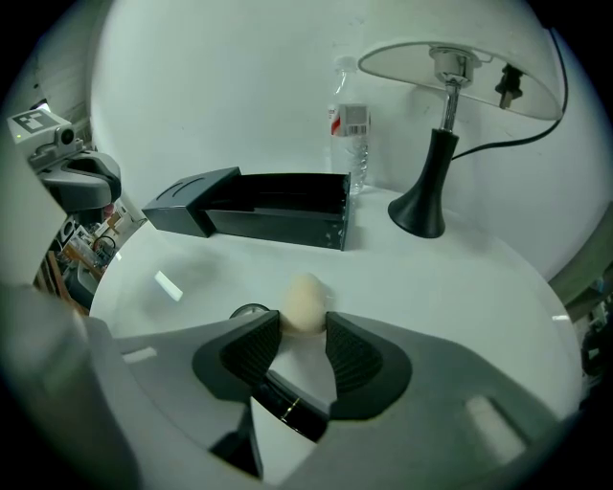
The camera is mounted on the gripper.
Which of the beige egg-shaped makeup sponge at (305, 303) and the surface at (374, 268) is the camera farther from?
surface at (374, 268)
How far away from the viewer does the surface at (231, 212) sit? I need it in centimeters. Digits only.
18.4
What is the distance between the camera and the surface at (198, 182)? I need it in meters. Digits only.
0.259
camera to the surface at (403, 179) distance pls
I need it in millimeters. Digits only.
245
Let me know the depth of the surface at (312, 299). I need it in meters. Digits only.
0.122
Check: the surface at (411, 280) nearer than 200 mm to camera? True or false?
true
